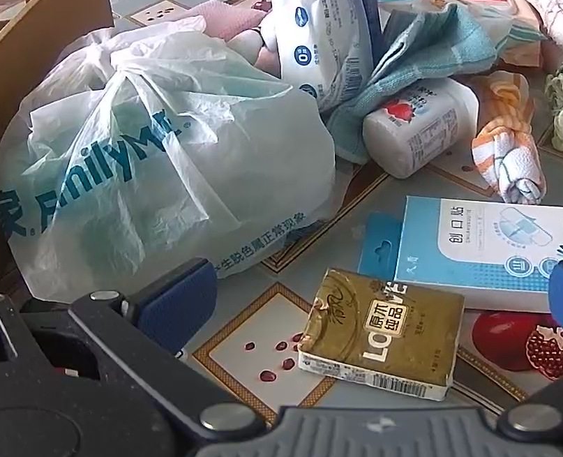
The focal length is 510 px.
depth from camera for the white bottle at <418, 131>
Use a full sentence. From the viewpoint of this photo, the white bottle at <418, 131> is 34.9cm away.
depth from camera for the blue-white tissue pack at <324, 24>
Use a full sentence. From the viewpoint of this photo, the blue-white tissue pack at <324, 24> is 33.8cm away.
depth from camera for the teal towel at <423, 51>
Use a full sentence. From the viewpoint of this photo, the teal towel at <423, 51> is 35.4cm away.
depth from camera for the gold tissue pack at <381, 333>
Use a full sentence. From the viewpoint of this photo, the gold tissue pack at <381, 333> is 26.0cm away.
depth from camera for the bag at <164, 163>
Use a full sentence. From the viewpoint of this photo, the bag at <164, 163> is 28.6cm away.
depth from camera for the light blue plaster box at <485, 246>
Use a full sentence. From the viewpoint of this photo, the light blue plaster box at <485, 246> is 29.8cm away.
